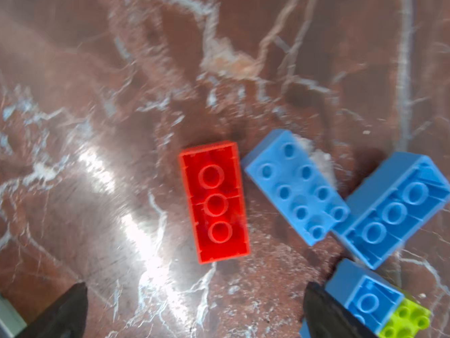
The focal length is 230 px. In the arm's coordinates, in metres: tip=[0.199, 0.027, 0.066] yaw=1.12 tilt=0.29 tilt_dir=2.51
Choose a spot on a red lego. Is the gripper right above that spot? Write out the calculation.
Red lego: pixel (210, 163)
Going straight down, the gripper lands at: (186, 228)
Offset right in the picture: about 0.014 m
Offset up in the picture: about 0.045 m
Picture right, in the arm's axes = (cos(yaw), sin(yaw)) = (cos(1.12), sin(1.12)) = (0.436, 0.900)
Picture up, in the arm's axes = (-sin(yaw), cos(yaw)) = (-0.900, 0.436)
Move = offset right * picture right + offset up * picture up = 0.014 * (0.436, 0.900) + 0.045 * (-0.900, 0.436) = (-0.034, 0.032) m
Goal = tip + move = (0.199, 0.027) + (-0.034, 0.032) = (0.165, 0.059) m
Length of the move = sqrt((-0.034)^2 + 0.032^2) = 0.047 m
Lined up (within 0.02 m)? 0.047 >= 0.02, so no
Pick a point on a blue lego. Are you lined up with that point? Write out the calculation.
Blue lego: pixel (279, 166)
Going straight down, the gripper lands at: (186, 228)
Offset right in the picture: about 0.054 m
Offset up in the picture: about 0.044 m
Picture right, in the arm's axes = (cos(yaw), sin(yaw)) = (cos(1.12), sin(1.12)) = (0.436, 0.900)
Picture up, in the arm's axes = (-sin(yaw), cos(yaw)) = (-0.900, 0.436)
Move = offset right * picture right + offset up * picture up = 0.054 * (0.436, 0.900) + 0.044 * (-0.900, 0.436) = (-0.016, 0.068) m
Goal = tip + move = (0.199, 0.027) + (-0.016, 0.068) = (0.183, 0.095) m
Length of the move = sqrt((-0.016)^2 + 0.068^2) = 0.070 m
Lined up (within 0.02 m)? 0.070 >= 0.02, so no
